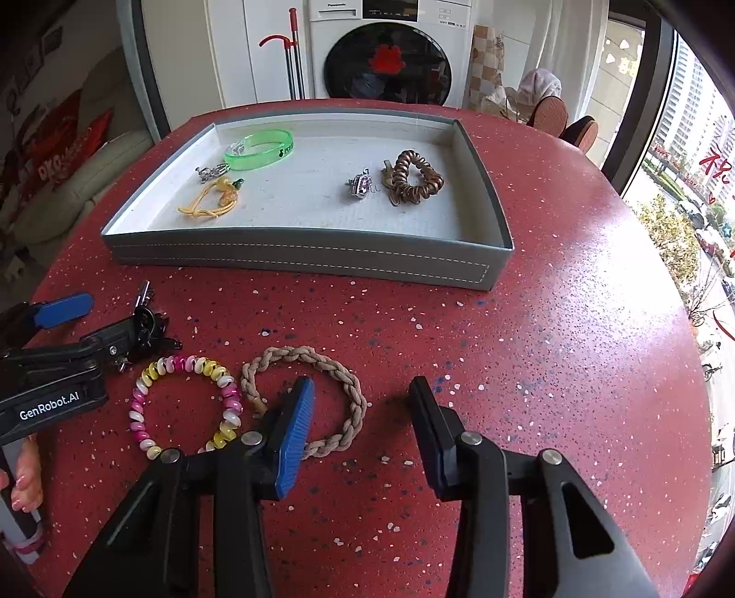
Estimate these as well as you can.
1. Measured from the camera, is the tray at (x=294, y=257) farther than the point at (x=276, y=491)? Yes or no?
Yes.
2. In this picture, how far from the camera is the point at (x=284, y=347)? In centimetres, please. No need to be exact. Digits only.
14
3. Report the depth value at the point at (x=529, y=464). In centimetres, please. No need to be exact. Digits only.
6
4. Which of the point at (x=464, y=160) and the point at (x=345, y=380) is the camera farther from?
point at (x=464, y=160)
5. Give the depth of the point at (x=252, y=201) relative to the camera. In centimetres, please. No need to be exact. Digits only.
20
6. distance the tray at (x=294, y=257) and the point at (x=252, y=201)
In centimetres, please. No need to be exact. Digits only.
9
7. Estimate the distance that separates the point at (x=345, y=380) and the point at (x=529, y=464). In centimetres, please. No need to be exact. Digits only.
8
